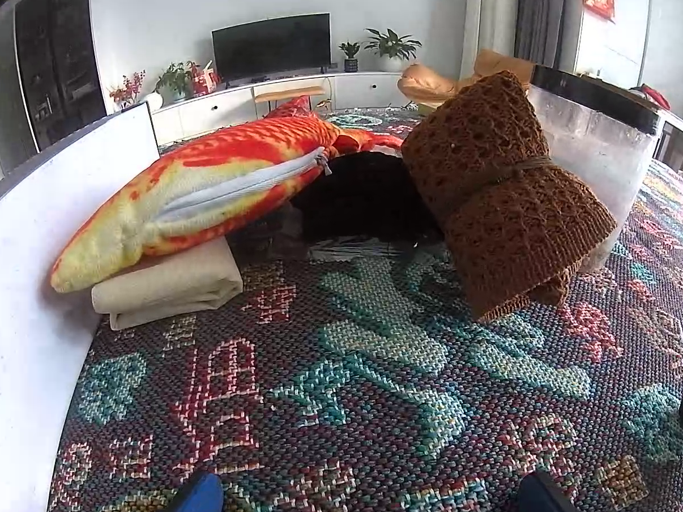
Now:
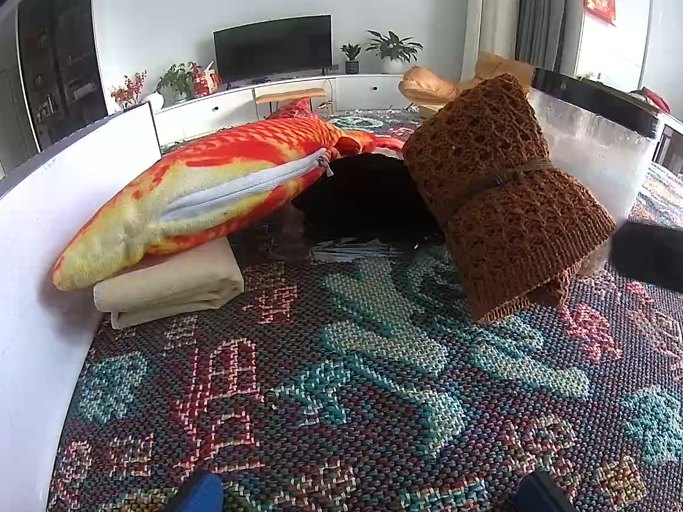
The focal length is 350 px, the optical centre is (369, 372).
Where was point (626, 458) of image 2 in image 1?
[627, 457]
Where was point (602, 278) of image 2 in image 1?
[603, 276]
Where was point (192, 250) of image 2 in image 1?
[190, 251]
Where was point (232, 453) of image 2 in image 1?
[231, 454]
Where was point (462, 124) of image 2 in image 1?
[462, 122]
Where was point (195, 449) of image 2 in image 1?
[194, 450]
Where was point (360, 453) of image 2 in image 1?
[360, 454]
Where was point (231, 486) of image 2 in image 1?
[230, 488]
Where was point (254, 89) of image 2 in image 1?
[253, 88]
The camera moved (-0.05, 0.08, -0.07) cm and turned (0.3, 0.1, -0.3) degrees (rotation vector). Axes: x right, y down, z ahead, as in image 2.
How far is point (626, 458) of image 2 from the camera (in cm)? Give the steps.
Match in image 1: (627, 457)
Lens distortion: too large to triangulate
Depth: about 11.3 cm
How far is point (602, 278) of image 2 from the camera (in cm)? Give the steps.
Match in image 1: (603, 276)
Lens distortion: too large to triangulate
Depth: about 18.5 cm
